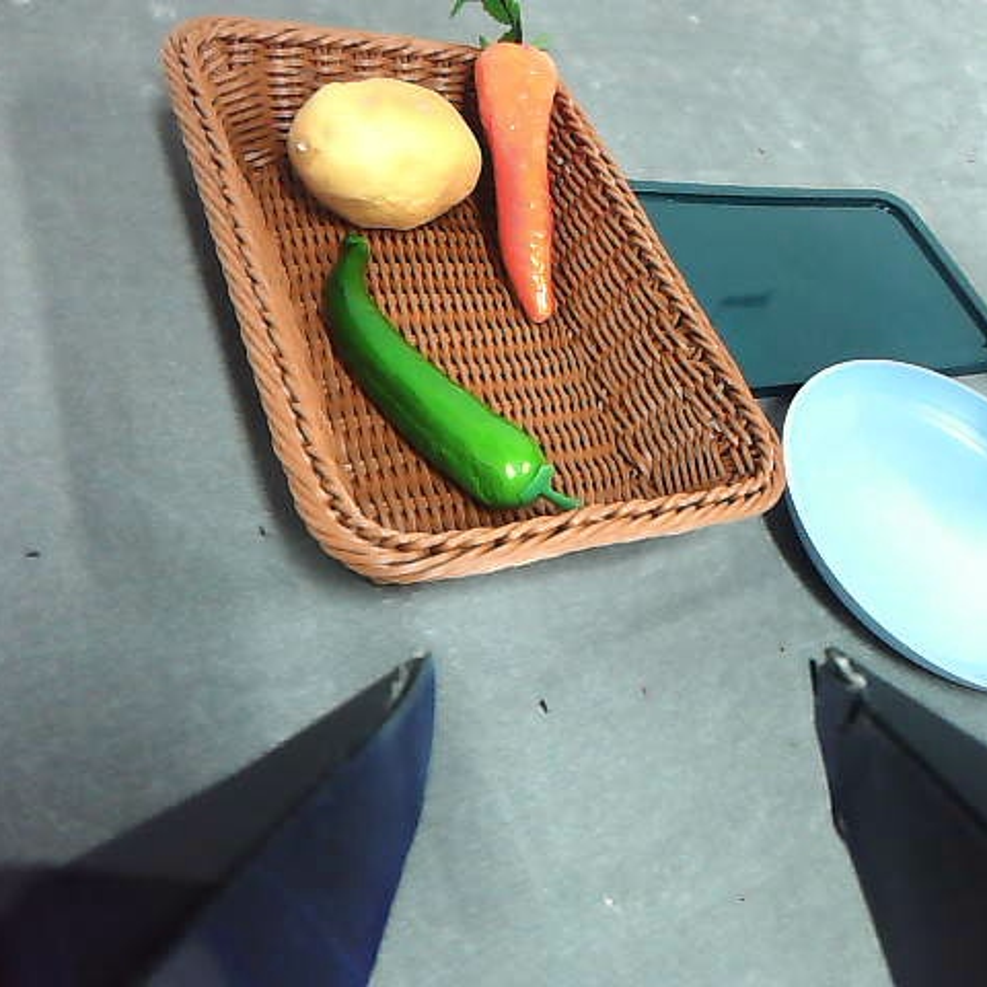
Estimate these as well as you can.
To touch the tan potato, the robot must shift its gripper 11 cm to the left, 7 cm up and 32 cm forward.
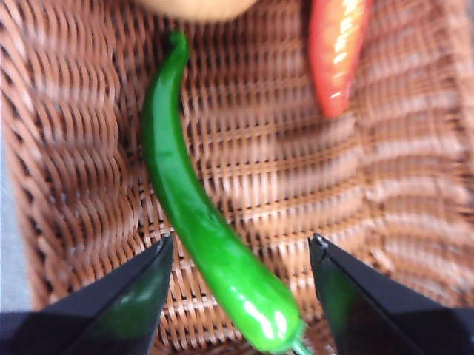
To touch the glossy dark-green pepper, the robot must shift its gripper 1 cm to the right, 4 cm down and 2 cm forward.
